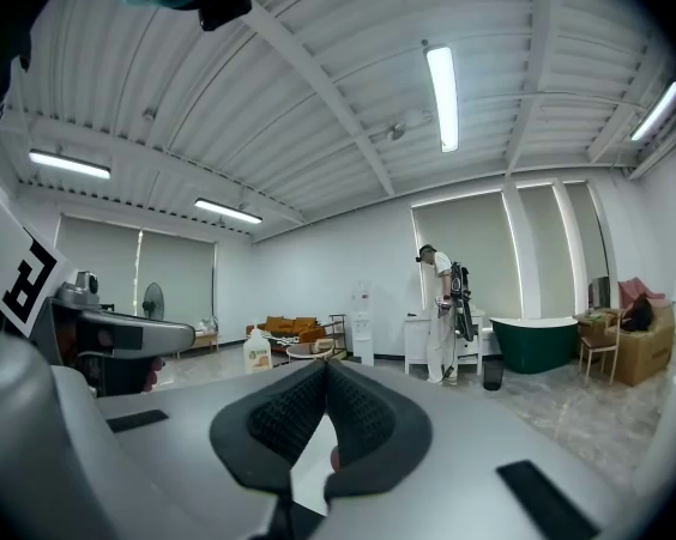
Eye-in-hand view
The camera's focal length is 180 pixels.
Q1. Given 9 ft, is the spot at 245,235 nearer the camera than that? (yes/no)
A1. No.

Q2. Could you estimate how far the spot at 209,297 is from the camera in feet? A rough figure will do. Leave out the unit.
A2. 12

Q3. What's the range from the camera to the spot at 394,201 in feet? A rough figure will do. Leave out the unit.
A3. 10

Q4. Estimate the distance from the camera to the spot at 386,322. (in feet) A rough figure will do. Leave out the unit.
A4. 10

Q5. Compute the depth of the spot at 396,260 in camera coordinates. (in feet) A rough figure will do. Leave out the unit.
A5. 10

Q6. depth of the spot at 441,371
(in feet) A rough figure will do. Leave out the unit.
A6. 6

